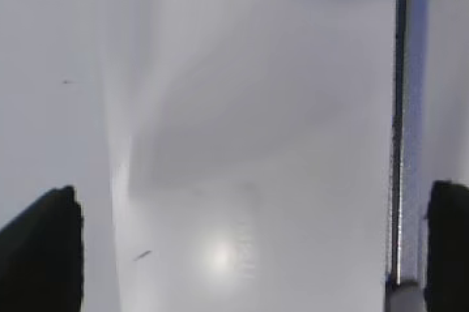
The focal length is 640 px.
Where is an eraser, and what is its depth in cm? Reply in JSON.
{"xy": [248, 156], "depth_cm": 14.5}
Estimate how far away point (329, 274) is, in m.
0.153
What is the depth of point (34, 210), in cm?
10.5
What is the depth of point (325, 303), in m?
0.155
